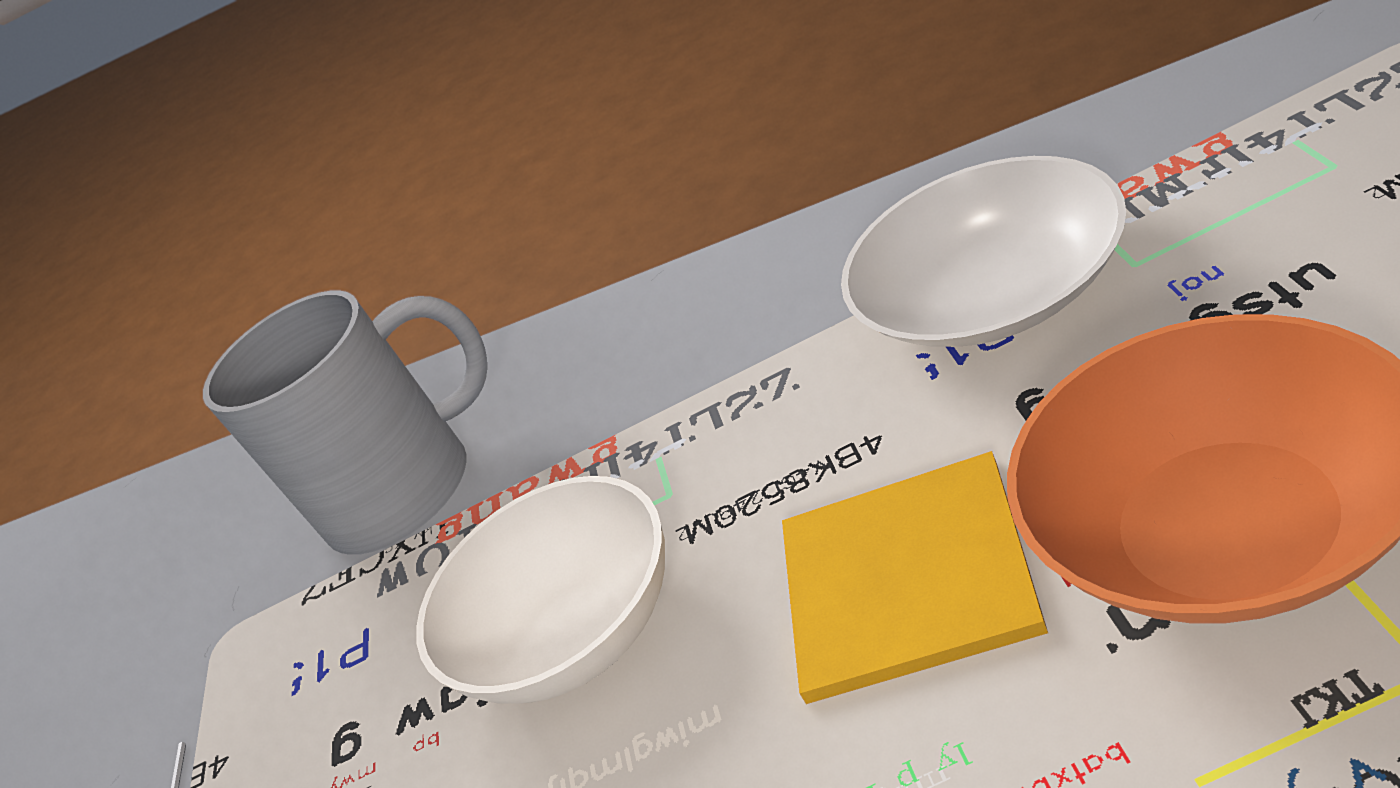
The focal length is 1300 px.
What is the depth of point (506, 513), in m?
0.518
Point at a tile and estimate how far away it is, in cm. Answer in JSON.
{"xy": [907, 579], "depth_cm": 43.9}
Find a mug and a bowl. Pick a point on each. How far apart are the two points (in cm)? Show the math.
Mug: pixel (347, 415), depth ≈ 55.7 cm
Bowl: pixel (544, 592), depth ≈ 51.6 cm
Offset across the image ≈ 11.3 cm
Depth offset = 55.7 - 51.6 = 4.1 cm
Distance = √(offset across the image² + depth offset²) = √(11.3² + 4.1²) = 12.0 cm
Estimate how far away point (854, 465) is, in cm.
50.1
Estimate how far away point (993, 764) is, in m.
0.381
